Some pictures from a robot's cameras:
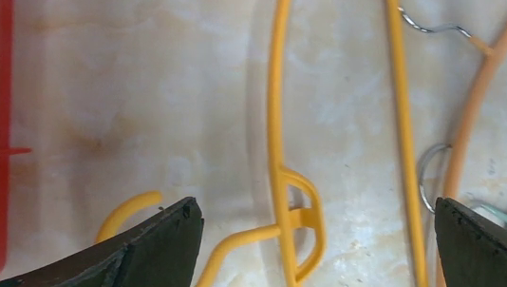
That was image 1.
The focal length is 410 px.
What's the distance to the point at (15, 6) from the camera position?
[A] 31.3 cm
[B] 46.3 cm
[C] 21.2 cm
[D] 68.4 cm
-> C
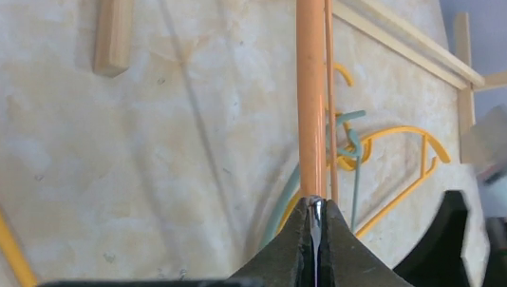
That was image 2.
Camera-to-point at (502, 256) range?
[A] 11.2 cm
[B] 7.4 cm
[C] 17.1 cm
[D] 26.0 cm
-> C
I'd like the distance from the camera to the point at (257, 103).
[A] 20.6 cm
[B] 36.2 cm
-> B
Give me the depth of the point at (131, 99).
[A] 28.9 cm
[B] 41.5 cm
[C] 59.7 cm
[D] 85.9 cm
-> A
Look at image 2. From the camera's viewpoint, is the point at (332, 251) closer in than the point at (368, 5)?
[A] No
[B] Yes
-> B
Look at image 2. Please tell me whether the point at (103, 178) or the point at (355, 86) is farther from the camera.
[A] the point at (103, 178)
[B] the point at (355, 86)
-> B
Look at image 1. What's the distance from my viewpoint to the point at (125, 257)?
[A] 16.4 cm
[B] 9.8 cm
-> B
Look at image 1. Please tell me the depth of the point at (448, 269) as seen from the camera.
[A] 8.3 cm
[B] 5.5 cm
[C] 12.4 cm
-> C
